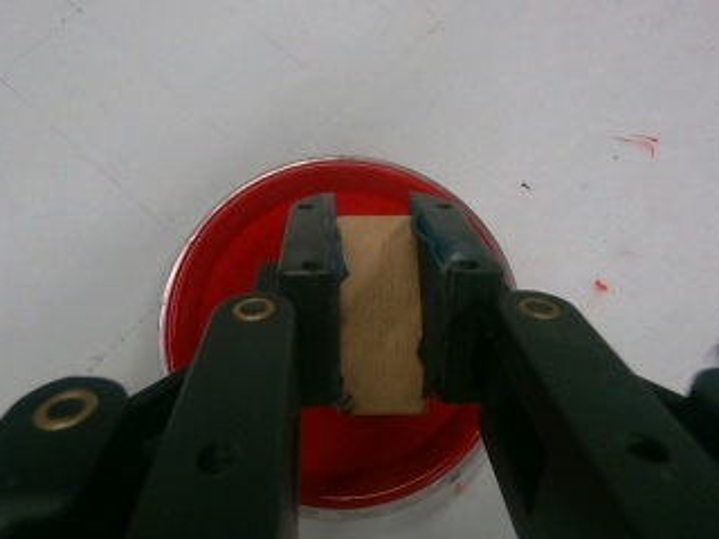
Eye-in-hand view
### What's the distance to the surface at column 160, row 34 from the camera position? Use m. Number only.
0.140

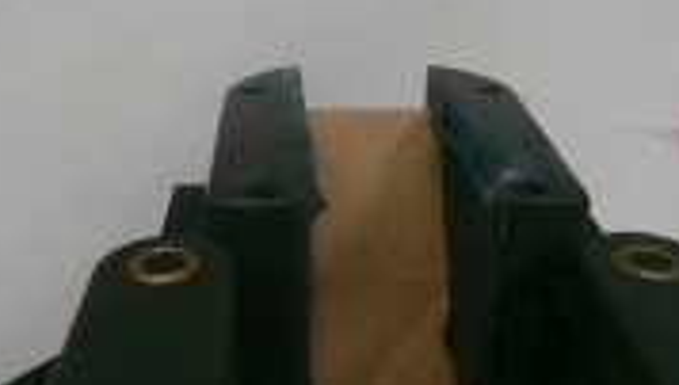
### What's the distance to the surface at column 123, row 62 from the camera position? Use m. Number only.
0.207

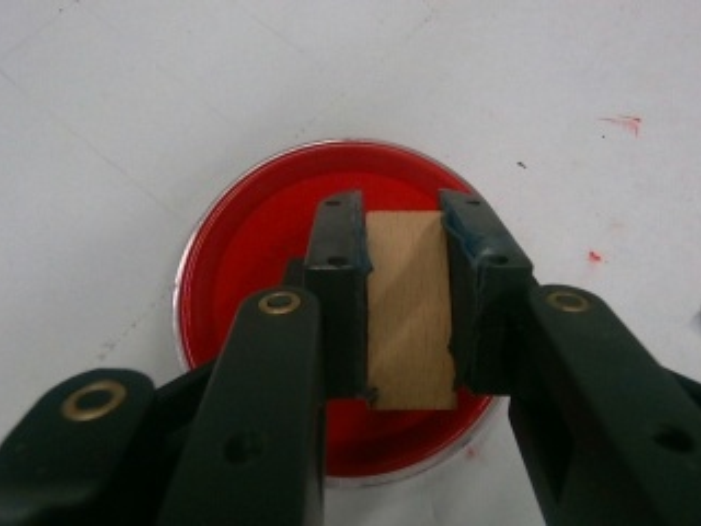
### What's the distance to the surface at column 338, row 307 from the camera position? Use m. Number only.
0.080

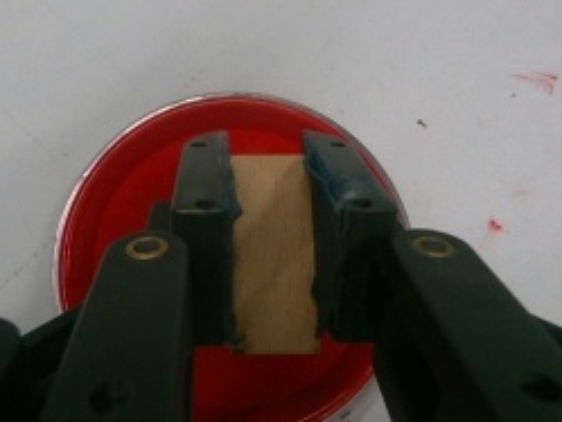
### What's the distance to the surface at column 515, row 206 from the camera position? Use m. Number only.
0.129

